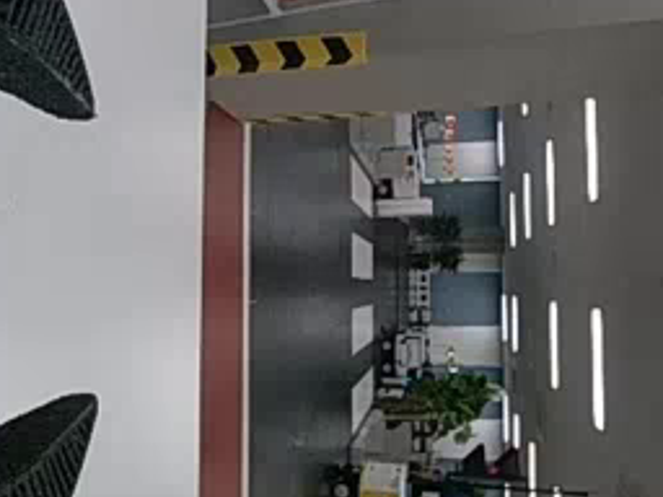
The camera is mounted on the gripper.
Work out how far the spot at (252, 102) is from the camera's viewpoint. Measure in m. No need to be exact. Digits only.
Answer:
2.7
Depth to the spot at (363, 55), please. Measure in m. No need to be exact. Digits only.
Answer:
2.2
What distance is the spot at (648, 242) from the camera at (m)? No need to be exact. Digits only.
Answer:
4.6
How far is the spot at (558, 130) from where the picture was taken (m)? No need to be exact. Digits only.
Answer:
7.9
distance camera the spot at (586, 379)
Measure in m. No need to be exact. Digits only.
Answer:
6.7
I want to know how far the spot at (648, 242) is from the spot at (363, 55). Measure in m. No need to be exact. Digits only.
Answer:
3.5
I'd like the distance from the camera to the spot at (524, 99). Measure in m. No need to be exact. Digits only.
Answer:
2.7
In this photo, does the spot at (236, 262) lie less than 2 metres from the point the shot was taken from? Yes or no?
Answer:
no
